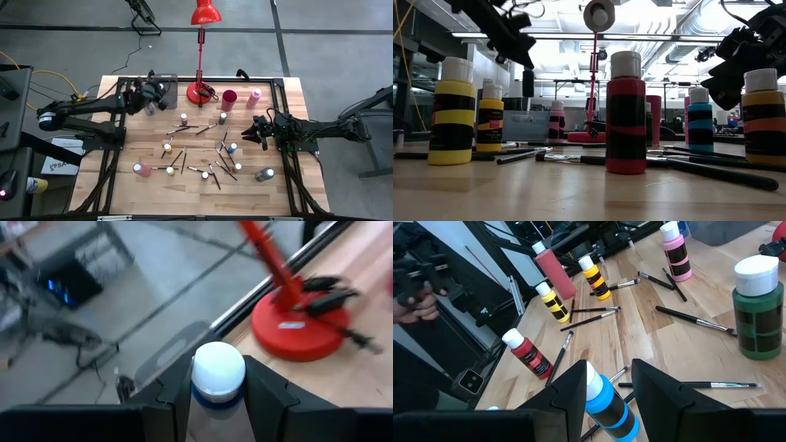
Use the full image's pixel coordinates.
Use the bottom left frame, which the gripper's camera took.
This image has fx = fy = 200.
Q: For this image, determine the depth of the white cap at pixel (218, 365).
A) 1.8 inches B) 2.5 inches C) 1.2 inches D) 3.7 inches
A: D
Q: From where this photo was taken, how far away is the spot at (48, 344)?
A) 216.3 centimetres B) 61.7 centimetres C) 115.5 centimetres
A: A
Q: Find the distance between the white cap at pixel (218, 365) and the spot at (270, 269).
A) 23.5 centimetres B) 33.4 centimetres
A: A
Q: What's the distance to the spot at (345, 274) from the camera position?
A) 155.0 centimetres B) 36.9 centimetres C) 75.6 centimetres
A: B
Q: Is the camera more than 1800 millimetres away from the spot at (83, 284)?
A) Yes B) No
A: A
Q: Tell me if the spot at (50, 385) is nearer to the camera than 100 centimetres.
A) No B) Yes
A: A
